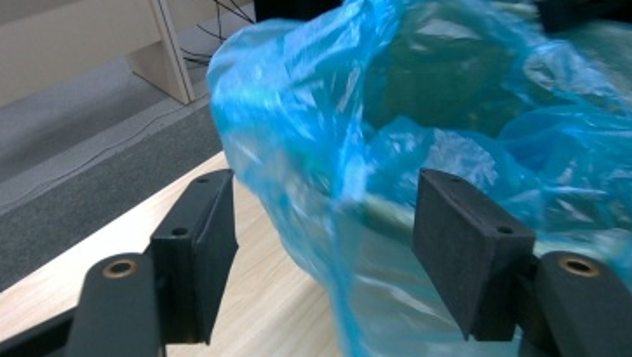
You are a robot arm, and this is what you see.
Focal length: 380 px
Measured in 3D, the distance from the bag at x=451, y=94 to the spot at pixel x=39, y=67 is 147.2 centimetres.
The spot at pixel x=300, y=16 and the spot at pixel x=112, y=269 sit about 158.4 centimetres from each other.
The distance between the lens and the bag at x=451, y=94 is 24.1 centimetres.
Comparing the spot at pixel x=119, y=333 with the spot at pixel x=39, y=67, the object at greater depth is the spot at pixel x=39, y=67.
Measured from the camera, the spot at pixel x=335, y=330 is 31.1 centimetres away.
